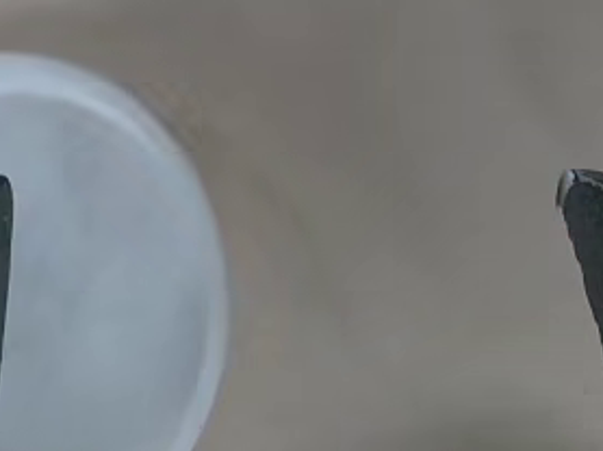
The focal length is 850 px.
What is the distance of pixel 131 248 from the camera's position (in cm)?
12.0

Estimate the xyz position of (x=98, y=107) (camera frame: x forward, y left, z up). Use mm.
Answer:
(122, 30, 17)

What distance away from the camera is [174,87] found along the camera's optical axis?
4.83 inches

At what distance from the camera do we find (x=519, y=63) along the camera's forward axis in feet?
0.40

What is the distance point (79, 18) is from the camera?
12.3 centimetres

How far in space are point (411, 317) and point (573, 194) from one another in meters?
0.03

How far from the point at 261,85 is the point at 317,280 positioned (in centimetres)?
2.9

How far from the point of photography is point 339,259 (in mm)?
121

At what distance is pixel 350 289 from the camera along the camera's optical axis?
0.12 m

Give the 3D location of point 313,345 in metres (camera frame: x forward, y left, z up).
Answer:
(0.120, -0.001, -0.016)

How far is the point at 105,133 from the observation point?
0.12 metres

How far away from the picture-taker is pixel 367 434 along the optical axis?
0.389ft

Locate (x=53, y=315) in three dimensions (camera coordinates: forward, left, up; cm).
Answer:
(11.9, 3.5, -1.3)

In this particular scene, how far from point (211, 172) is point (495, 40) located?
0.04 meters

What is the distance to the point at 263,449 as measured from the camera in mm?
118
